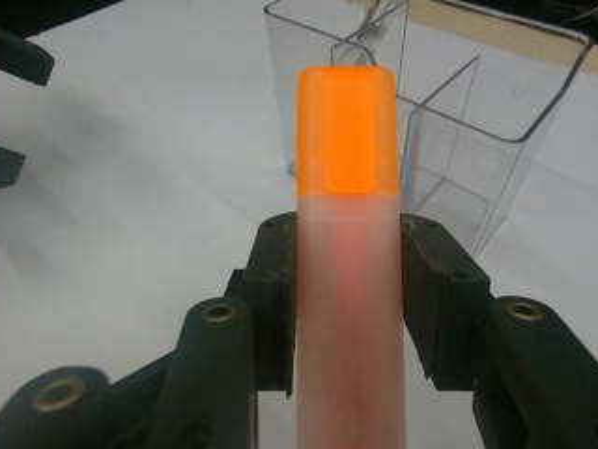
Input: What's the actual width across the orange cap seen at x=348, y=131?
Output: 2.3 centimeters.
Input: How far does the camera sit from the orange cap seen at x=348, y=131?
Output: 9.4 centimeters.
